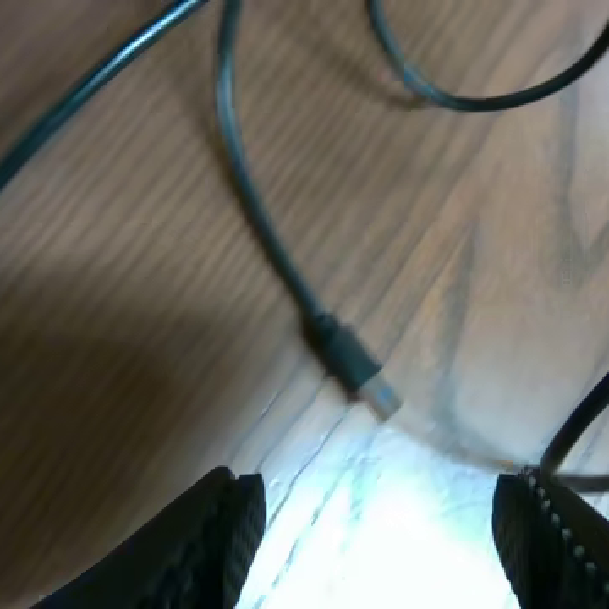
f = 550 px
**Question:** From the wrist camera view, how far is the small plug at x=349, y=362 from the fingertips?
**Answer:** 74 millimetres

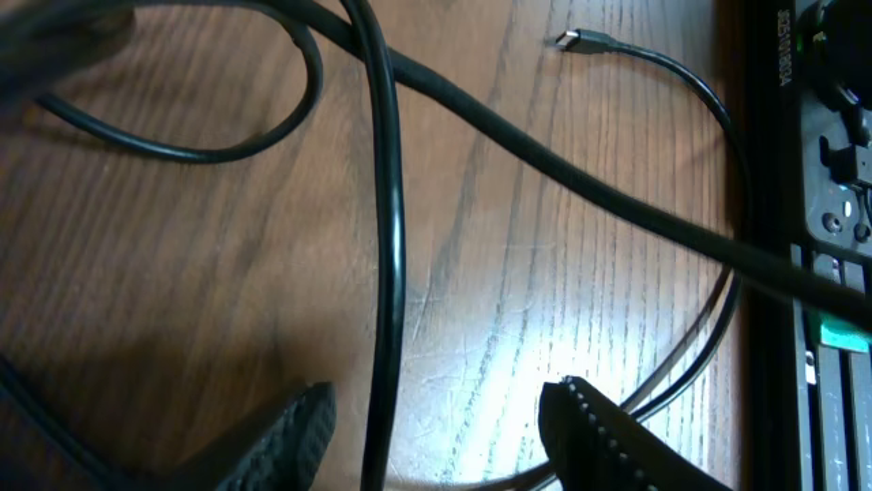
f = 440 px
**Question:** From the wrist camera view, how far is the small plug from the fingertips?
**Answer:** 183 millimetres

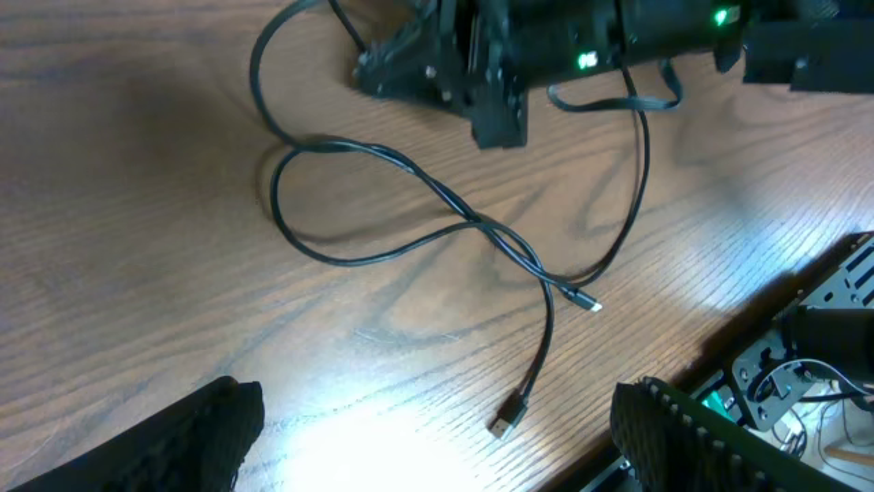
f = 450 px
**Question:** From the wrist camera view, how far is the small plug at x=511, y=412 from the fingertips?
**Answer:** 250 millimetres

